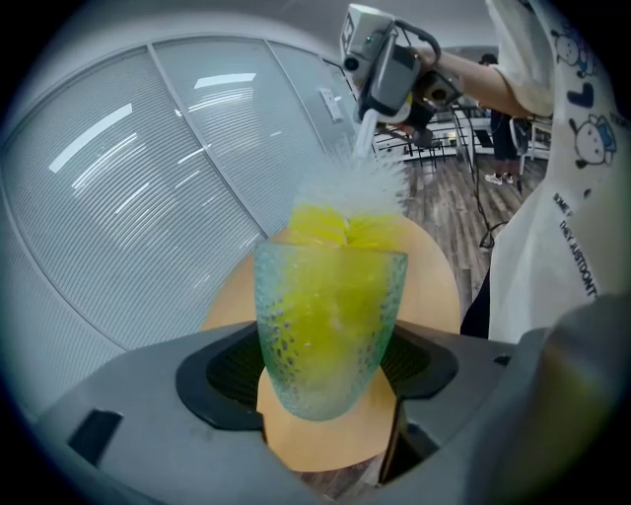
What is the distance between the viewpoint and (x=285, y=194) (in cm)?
104.1

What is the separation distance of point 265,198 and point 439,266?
0.969 m

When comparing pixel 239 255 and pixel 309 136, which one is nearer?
pixel 239 255

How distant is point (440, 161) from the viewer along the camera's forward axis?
2.003 meters

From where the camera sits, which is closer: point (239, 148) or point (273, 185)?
point (239, 148)

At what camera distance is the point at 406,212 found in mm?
1539

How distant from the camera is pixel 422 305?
0.841 ft

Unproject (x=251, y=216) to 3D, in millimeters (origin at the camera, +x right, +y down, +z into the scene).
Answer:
(-404, -213, 859)

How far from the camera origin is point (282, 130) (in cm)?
95.0

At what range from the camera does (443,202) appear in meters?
1.365

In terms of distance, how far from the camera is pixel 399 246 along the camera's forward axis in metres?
0.392

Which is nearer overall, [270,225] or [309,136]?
[270,225]

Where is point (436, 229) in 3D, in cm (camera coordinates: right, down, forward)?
(114.1, -20.9, 119.8)

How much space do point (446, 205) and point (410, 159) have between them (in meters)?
1.852

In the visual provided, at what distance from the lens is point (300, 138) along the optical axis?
3.594 feet

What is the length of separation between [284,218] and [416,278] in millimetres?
935

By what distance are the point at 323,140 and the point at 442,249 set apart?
1.521 m

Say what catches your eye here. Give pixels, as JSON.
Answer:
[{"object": "clear dimpled glass cup", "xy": [327, 330]}, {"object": "bristles", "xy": [345, 223]}]
